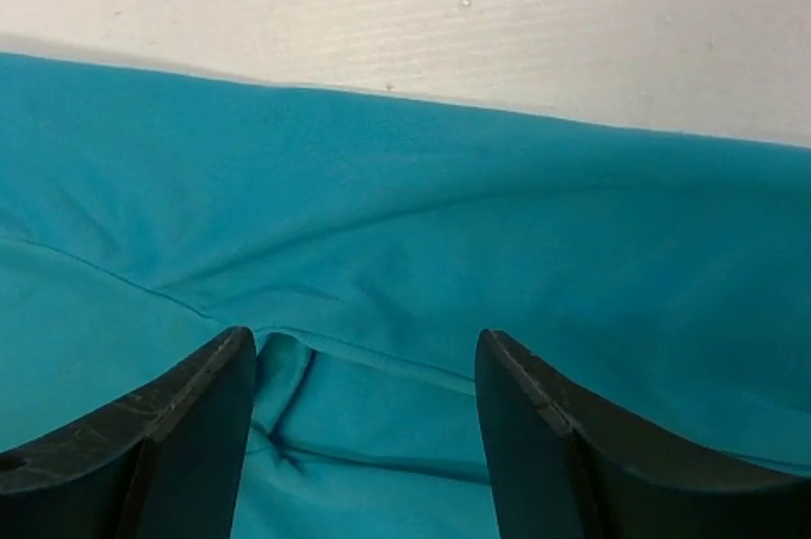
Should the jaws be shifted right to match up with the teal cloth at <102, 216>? no
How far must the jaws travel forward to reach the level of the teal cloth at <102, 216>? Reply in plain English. The forward offset of the teal cloth at <102, 216> from the gripper's fingertips along the gripper's axis is 109 mm.
